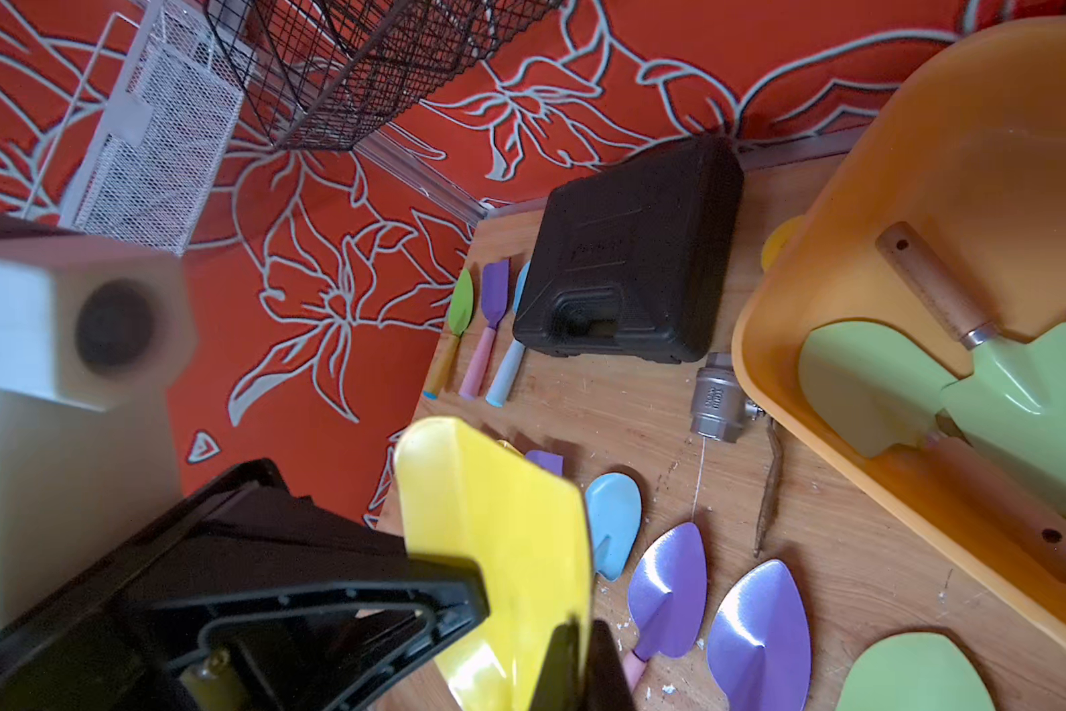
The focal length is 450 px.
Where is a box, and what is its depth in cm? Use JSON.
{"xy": [997, 172], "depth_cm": 29.4}
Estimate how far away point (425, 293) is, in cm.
81.0
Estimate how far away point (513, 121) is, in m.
0.561
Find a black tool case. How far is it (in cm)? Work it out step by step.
Position in the image: (635, 278)
Edge pixels: (608, 354), (650, 148)
Span in the image = sqrt((650 - 608)^2 + (354 - 148)^2) = 210 px
Physical span ≈ 19.5 cm
Depth = focal length * physical span / span in the image = 450 * 19.5 / 210 = 41.8 cm
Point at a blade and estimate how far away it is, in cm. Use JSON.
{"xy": [502, 529], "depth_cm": 11.0}
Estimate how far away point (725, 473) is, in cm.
37.5
